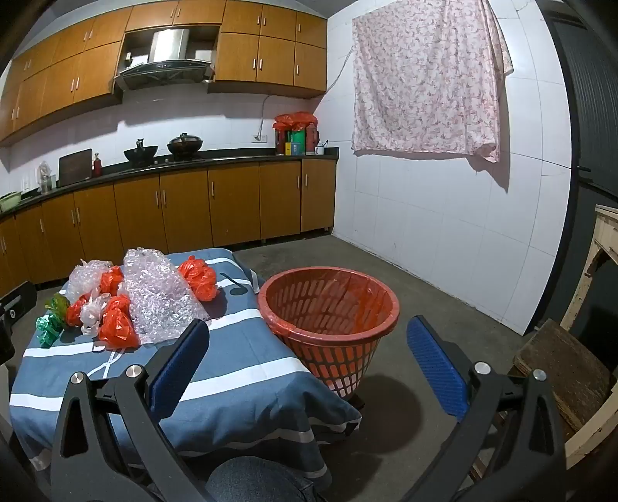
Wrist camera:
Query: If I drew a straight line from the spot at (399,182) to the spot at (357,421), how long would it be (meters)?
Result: 1.53 metres.
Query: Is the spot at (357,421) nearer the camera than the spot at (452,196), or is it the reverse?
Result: The spot at (357,421).
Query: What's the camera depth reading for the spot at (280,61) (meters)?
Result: 1.67 metres.
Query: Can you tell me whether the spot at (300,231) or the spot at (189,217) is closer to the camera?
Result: The spot at (189,217).
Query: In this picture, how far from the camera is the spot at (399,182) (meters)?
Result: 1.55 metres.
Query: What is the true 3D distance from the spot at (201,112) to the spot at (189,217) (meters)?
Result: 1.09 metres.
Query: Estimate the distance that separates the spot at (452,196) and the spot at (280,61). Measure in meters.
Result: 1.87 metres.
